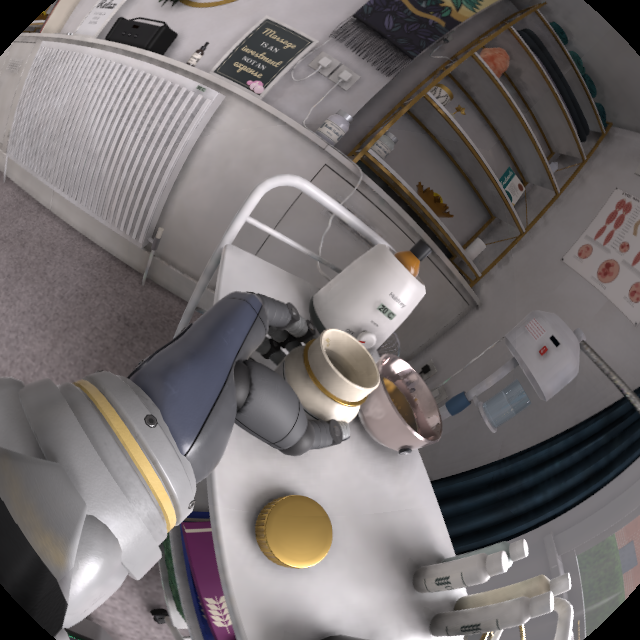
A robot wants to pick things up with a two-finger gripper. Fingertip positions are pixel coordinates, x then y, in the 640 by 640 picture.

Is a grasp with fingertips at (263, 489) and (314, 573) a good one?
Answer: Yes

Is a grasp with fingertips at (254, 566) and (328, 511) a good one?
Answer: Yes

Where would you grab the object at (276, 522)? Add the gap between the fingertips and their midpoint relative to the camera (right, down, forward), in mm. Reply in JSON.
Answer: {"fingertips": [[287, 485], [297, 579]], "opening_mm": 81, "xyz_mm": [-21, 160, 140]}

